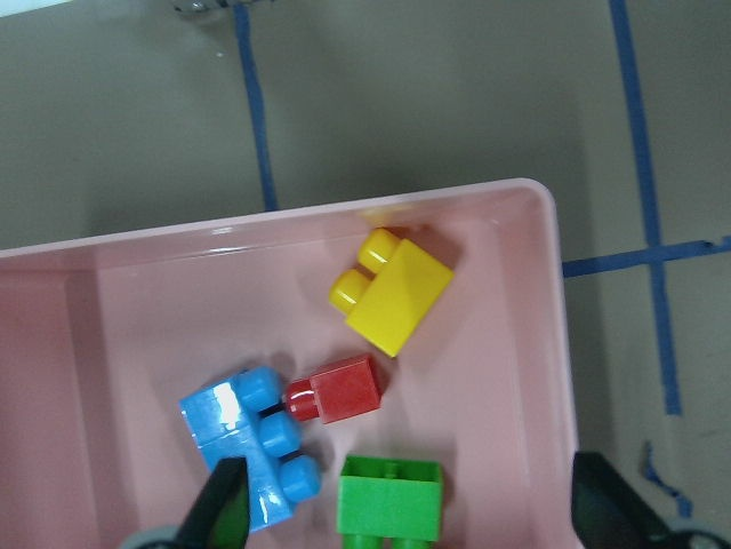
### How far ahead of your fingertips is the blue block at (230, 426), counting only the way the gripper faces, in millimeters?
164 millimeters

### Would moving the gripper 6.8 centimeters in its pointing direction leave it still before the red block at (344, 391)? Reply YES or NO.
YES

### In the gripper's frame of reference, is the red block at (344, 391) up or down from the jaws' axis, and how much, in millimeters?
down by 32 millimeters

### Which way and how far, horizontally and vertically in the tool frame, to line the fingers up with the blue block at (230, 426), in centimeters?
left by 9.8 centimeters / down by 5.5 centimeters

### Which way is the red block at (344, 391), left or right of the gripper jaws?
left

